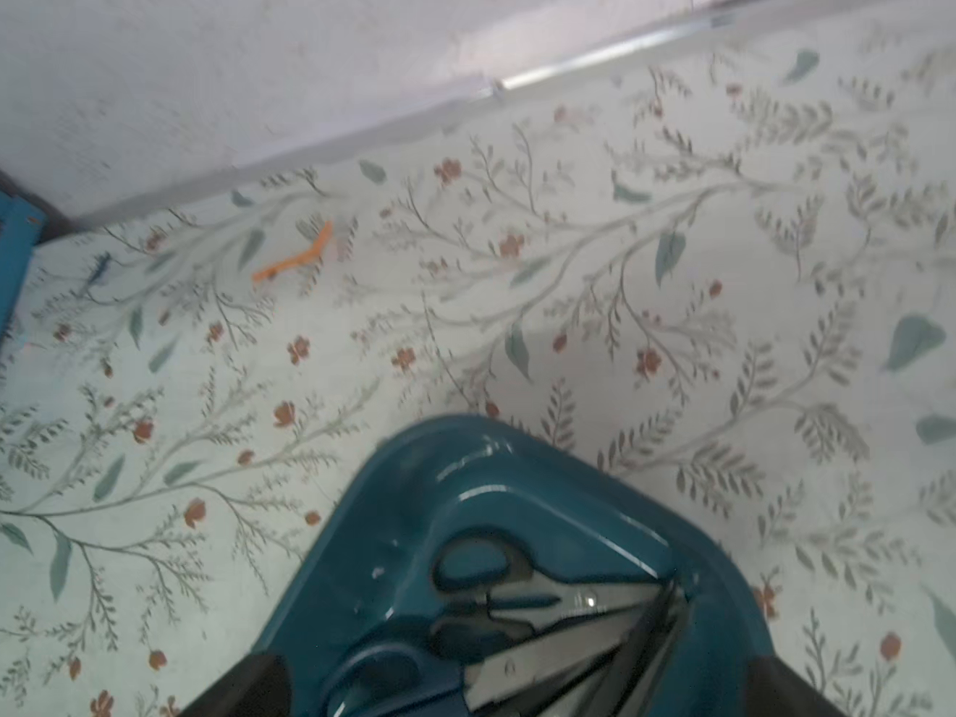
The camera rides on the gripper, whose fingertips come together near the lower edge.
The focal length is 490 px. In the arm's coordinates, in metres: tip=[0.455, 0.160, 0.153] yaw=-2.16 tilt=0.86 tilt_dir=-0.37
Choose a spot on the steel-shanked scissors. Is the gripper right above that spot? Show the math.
Steel-shanked scissors: at (426, 714)
Where the gripper would land: (585, 647)
Offset right in the picture ≈ -0.067 m
Offset up in the picture ≈ -0.024 m
Picture right, in the arm's axes = (cos(yaw), sin(yaw)) = (cos(-2.16), sin(-2.16)) = (-0.556, -0.831)
Picture up, in the arm's axes = (-sin(yaw), cos(yaw)) = (0.831, -0.556)
Move = offset right × picture right + offset up × picture up = -0.067 × (-0.556, -0.831) + (-0.024) × (0.831, -0.556) = (0.017, 0.069) m
Goal = tip + move = (0.455, 0.160) + (0.017, 0.069) = (0.472, 0.229) m
Length of the move = √(0.017² + 0.069²) = 0.071 m
Lined up (within 0.02 m)? 0.071 ≥ 0.02, so no
